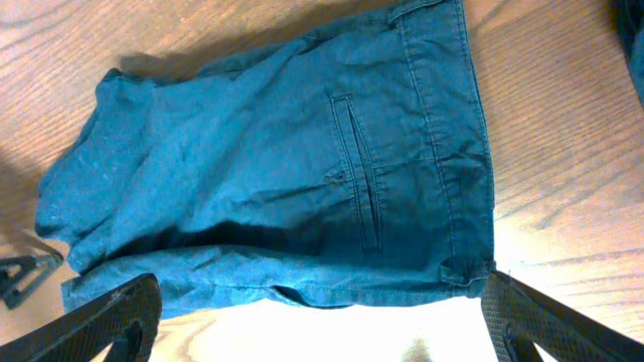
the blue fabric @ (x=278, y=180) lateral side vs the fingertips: Left
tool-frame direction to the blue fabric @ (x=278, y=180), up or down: Down
